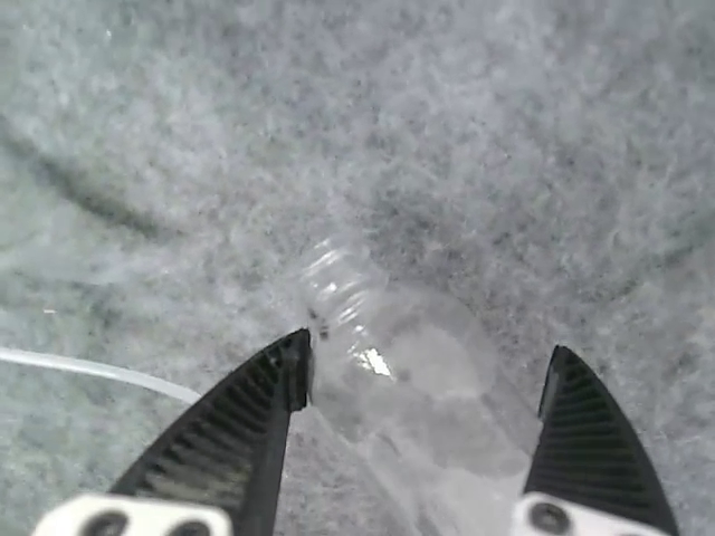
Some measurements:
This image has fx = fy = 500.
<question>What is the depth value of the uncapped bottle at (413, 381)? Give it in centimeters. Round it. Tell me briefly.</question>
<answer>13 cm.</answer>
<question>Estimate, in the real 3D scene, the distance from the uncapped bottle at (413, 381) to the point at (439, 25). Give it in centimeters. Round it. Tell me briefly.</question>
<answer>Straight line: 9 cm.</answer>
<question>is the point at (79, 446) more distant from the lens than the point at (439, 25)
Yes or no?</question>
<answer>Yes.</answer>
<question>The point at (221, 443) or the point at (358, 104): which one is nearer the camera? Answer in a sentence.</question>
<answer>The point at (221, 443) is nearer the lens.</answer>
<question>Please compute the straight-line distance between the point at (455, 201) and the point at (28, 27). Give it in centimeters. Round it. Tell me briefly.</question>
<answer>Approximately 11 cm.</answer>
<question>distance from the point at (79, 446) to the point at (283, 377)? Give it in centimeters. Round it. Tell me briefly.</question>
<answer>About 8 cm.</answer>
